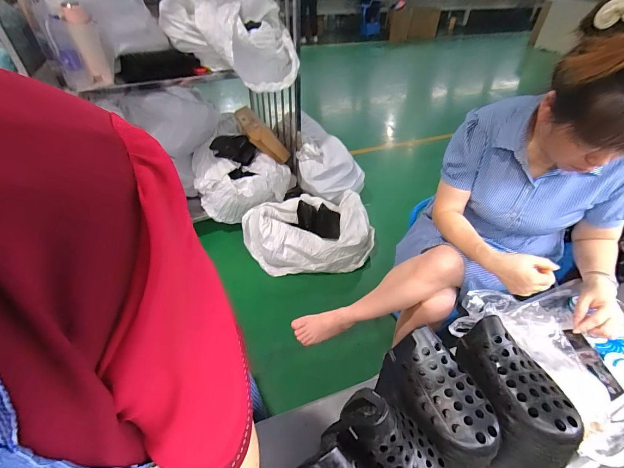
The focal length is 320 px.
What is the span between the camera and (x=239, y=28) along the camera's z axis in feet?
4.10

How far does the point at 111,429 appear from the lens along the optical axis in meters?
0.17

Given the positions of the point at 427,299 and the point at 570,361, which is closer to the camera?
the point at 570,361

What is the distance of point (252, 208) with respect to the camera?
1641 mm

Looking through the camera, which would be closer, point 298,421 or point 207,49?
point 298,421

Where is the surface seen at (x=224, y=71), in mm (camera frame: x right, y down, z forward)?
(-379, -700, 1359)

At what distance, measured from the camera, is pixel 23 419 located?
0.454 ft

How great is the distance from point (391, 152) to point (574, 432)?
2.32 m

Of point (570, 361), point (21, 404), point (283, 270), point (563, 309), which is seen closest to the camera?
point (21, 404)

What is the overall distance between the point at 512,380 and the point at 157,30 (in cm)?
166.9

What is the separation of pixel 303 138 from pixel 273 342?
3.414ft

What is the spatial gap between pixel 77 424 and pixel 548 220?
0.85 meters

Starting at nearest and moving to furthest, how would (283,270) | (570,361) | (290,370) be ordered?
(570,361)
(290,370)
(283,270)

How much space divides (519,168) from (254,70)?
42.89 inches

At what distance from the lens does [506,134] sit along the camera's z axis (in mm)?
668

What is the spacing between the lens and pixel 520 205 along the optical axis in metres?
0.71

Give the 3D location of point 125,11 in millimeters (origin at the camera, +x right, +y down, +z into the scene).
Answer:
(-768, -918, 1299)

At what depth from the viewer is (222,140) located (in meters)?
1.67

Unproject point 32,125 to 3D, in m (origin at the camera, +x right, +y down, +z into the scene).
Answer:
(-0.112, -0.044, 0.126)

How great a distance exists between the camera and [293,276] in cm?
166.7

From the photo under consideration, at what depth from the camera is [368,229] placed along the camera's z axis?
1.64 m

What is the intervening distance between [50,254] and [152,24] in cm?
159.0

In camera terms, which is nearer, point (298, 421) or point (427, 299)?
point (298, 421)
